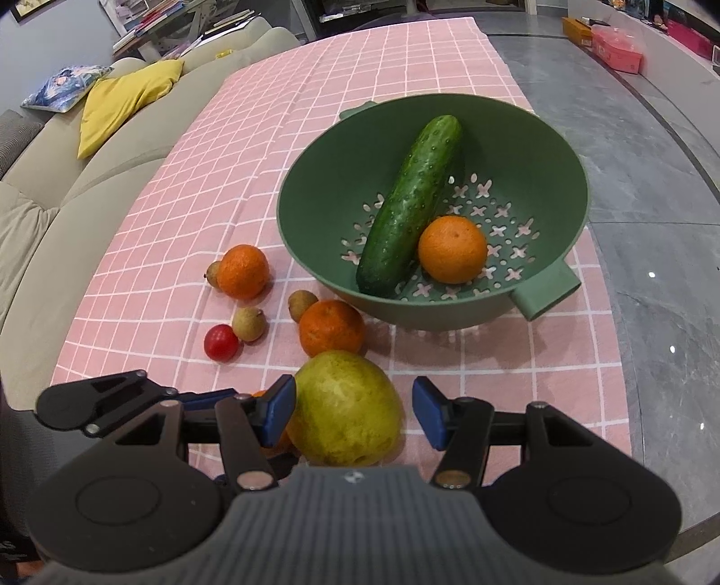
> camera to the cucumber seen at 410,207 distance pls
221 mm
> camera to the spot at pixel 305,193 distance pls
232 mm
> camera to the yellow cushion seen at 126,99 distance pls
821 mm
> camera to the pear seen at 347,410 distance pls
155 mm
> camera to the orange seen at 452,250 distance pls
204 mm
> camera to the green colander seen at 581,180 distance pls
155 mm
